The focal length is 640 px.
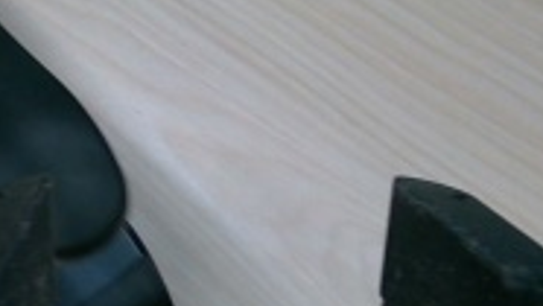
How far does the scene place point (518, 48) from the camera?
0.30 meters

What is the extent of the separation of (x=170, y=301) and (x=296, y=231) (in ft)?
0.19

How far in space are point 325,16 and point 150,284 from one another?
0.15m

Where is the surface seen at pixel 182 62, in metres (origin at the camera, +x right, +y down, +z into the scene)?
(-0.039, -0.039, 0.276)

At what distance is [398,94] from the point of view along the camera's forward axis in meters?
0.28

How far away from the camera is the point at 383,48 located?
0.29m

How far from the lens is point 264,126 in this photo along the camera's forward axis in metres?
0.27

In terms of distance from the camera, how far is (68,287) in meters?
0.20

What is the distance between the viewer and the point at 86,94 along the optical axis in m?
0.26

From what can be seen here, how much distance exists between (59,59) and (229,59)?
7.4 cm

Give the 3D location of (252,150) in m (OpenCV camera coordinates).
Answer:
(-0.009, -0.001, 0.259)

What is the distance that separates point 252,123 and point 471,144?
0.293ft

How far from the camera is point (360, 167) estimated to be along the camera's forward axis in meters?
0.26

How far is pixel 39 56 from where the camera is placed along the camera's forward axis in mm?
266

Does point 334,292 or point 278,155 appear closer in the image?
point 334,292

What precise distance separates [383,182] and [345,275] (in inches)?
1.71

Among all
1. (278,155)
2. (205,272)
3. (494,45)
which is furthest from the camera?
(494,45)

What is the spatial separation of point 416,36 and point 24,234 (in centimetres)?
25.0

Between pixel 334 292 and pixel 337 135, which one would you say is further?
pixel 337 135

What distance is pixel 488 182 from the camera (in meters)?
0.27

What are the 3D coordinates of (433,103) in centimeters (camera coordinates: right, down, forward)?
(6.6, -2.0, 28.3)

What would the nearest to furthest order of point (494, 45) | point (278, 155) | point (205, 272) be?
1. point (205, 272)
2. point (278, 155)
3. point (494, 45)
